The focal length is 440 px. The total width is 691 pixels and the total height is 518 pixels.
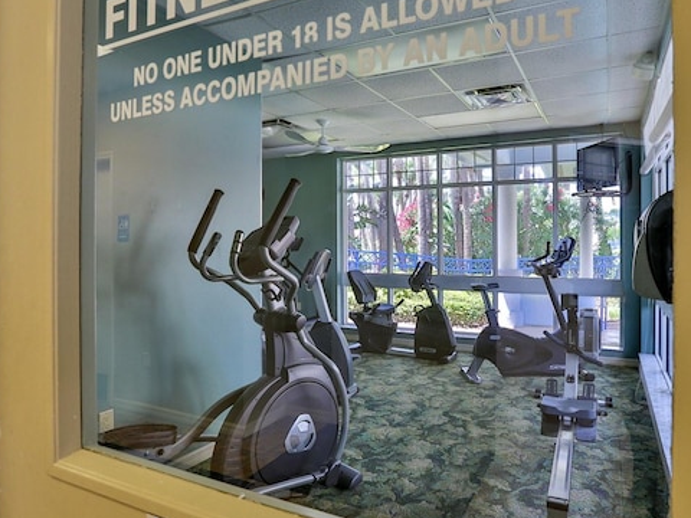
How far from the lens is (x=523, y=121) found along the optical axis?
3.92m

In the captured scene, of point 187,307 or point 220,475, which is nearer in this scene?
point 220,475

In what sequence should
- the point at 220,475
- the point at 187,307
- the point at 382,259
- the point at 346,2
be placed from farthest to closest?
1. the point at 382,259
2. the point at 187,307
3. the point at 220,475
4. the point at 346,2

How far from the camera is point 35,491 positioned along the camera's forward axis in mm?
1052

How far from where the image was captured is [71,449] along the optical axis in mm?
1021

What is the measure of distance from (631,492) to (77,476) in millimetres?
1997

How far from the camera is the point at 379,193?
3.32 m

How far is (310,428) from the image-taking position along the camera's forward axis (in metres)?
2.81

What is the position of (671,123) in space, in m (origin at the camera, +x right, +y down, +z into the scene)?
(0.39, -0.16, 0.50)

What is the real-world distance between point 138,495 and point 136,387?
4.30 feet

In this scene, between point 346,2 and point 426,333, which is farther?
point 426,333

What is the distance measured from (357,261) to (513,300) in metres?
1.83

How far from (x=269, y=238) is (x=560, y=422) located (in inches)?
103

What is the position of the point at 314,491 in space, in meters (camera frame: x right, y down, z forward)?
(-0.15, 1.18, 2.31)

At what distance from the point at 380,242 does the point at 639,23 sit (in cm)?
210

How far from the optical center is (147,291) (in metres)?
2.34

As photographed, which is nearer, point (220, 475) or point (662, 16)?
point (662, 16)

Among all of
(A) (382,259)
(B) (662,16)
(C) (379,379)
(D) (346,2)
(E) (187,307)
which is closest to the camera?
(B) (662,16)

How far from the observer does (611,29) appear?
2.31 meters

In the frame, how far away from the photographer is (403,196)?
3.37 metres

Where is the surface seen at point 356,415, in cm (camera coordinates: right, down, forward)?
(10, 126, 363)

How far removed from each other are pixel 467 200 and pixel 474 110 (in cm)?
105

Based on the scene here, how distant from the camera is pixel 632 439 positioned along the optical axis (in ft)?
8.22
